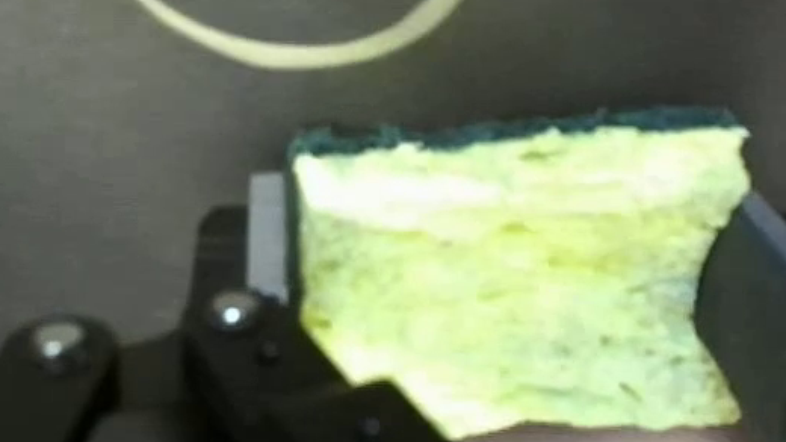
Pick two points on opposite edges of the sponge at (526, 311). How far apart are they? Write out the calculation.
Real span ≈ 4.4 cm
Edge pixels: (518, 126), (531, 424)
Apparent span = √((531 - 518)² + (424 - 126)²) = 298 px
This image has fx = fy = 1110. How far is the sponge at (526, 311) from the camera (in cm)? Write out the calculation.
Depth = focal length · real span / apparent span = 1110 · 4.4 / 298 = 16.4 cm
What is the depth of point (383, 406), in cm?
9.8
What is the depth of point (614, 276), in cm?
15.8
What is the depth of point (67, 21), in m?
0.161
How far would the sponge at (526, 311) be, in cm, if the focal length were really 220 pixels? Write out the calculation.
Depth = focal length · real span / apparent span = 220 · 4.4 / 298 = 3.2 cm
